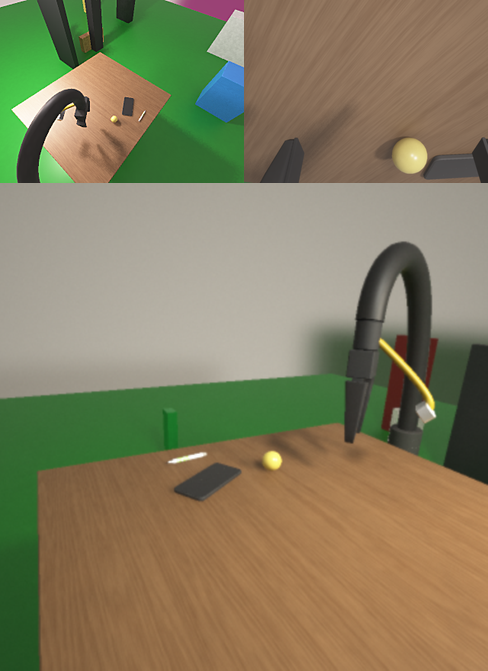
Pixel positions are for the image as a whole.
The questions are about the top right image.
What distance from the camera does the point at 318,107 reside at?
24.9 centimetres

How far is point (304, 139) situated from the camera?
0.291 meters

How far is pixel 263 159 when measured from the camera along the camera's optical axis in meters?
0.319

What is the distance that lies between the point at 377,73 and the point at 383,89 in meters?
0.024

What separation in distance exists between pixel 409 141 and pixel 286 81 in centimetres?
15.7

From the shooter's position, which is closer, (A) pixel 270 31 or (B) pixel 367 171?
(A) pixel 270 31

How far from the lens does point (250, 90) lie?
0.223 meters

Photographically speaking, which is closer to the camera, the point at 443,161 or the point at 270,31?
the point at 270,31

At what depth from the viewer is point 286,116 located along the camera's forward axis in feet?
0.839

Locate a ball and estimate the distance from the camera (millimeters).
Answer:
(409, 155), 278 millimeters

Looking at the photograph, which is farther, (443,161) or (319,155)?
(443,161)

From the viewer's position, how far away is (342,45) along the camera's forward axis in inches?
7.63

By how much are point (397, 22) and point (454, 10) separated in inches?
1.69

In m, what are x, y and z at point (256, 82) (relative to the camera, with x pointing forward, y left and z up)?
(0.216, 0.096, 0.008)

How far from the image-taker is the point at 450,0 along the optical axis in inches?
6.76

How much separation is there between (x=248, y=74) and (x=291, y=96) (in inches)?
1.66

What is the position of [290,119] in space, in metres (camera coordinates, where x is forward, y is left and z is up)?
(0.260, 0.080, -0.030)

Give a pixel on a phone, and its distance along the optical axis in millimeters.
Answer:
(462, 165), 368 millimeters

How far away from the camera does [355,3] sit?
168mm
